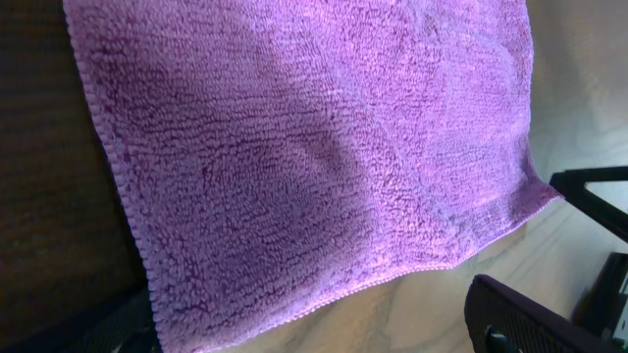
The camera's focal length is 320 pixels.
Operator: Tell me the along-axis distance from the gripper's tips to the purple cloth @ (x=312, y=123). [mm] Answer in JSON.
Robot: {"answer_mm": 46}
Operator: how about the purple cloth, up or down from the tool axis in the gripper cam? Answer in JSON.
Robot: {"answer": "up"}
